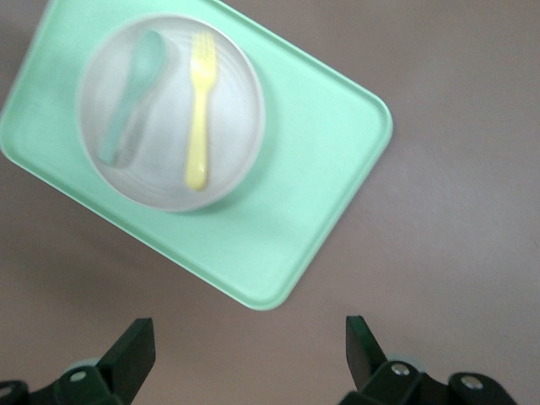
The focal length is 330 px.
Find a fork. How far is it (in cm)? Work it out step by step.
Location: (203, 63)
Edge pixels: (198, 190), (205, 32)
Size in the image = sqrt((205 - 198)**2 + (190 - 32)**2) = 158 px
Real size ~ 16.4 cm
Depth = focal length * real size / size in the image = 330 * 16.4 / 158 = 34.3 cm
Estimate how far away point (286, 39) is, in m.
0.34
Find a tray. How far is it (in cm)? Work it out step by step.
Location: (251, 242)
Edge pixels: (37, 33), (338, 217)
Size in the image = sqrt((338 - 37)**2 + (217 - 33)**2) = 353 px
Real size ~ 38.4 cm
Depth = focal length * real size / size in the image = 330 * 38.4 / 353 = 35.9 cm
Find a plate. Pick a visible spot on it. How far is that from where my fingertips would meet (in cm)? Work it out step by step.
Where the fingertips would meet: pixel (250, 322), depth ~ 16.4 cm
Plate: pixel (147, 172), depth ~ 36.8 cm
Ahead = object depth - fingertip depth = 36.8 - 16.4 = 20.4 cm
Right of the fingertips ~ -13.0 cm
Down from the fingertips ~ -9.5 cm
Straight-line distance = sqrt(ahead**2 + right**2 + down**2) = sqrt(20.4**2 + (-13.0)**2 + (-9.5)**2) = 26.0 cm
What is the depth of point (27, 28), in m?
0.36
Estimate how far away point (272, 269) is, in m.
0.37
